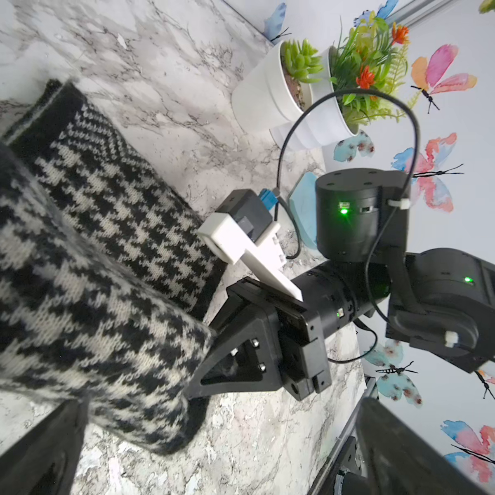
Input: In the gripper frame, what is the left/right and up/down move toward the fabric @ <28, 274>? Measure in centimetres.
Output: The sideways and vertical offset from the gripper's axis to the fabric @ <28, 274> is 7.5cm to the left and 3.0cm up.
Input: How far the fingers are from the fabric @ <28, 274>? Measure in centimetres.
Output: The distance separating the fabric @ <28, 274> from the fingertips is 8.8cm.
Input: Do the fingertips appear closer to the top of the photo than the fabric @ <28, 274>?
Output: No.
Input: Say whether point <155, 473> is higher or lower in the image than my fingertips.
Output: Point <155, 473> is lower in the image.
